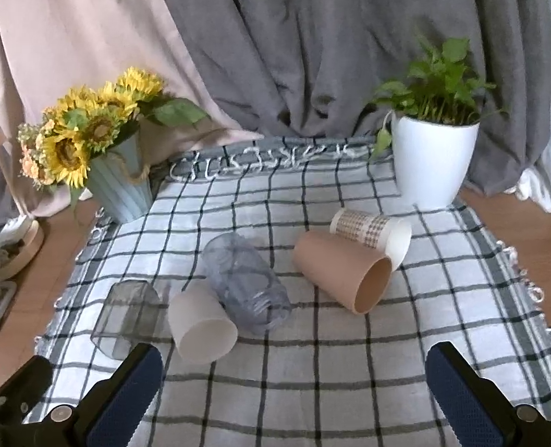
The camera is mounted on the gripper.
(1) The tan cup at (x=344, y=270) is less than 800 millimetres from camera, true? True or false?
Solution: True.
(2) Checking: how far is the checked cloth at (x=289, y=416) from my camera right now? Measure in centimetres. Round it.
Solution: Somewhere near 28 centimetres.
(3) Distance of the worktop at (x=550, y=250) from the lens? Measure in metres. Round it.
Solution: The camera is 0.38 metres from the worktop at (x=550, y=250).
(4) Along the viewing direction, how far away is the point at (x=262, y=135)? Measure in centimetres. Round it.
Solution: I'd say 69 centimetres.
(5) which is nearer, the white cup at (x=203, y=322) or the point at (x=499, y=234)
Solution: The white cup at (x=203, y=322) is closer.
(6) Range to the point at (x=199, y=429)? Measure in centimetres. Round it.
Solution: Approximately 27 centimetres.
